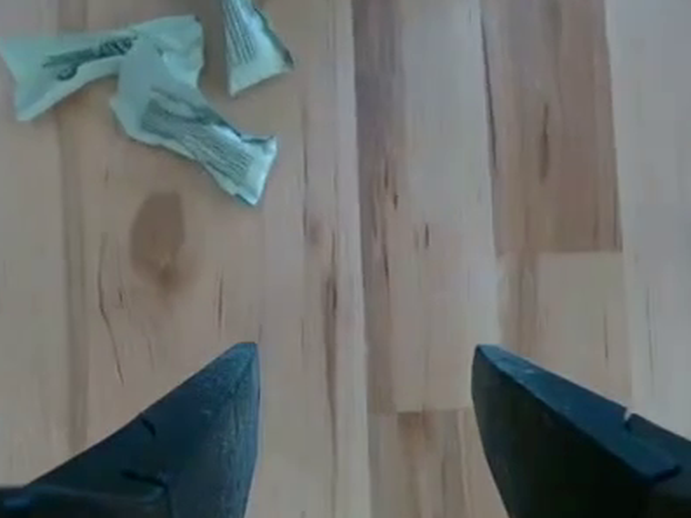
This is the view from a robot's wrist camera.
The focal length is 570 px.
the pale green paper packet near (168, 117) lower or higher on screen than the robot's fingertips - Higher
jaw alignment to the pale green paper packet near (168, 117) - Left: 6.0 centimeters, up: 3.7 centimeters
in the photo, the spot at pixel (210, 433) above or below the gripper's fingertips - Below
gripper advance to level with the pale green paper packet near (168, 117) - 9.2 centimeters
